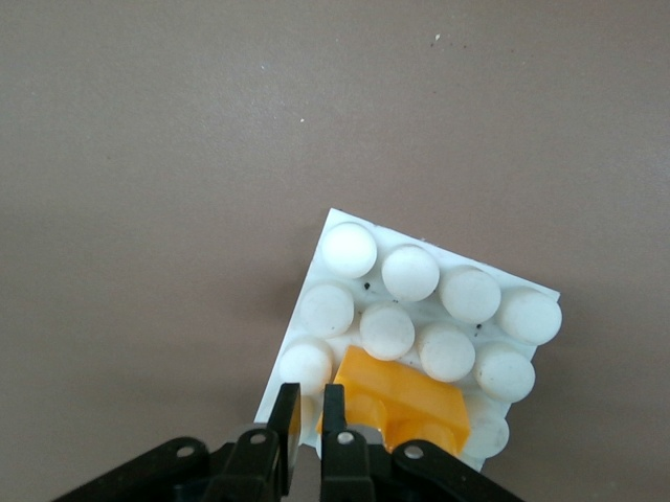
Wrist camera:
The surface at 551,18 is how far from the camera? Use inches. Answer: I'd say 7.7 inches.
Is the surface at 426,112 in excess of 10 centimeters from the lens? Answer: yes
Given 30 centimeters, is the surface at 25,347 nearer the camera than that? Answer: yes
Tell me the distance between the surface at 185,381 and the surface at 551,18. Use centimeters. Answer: About 26.9 centimeters, straight-line.
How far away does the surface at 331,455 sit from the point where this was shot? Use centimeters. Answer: Looks like 10.9 centimeters.
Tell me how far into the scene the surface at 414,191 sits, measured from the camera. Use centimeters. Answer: I'd say 21.0 centimeters.
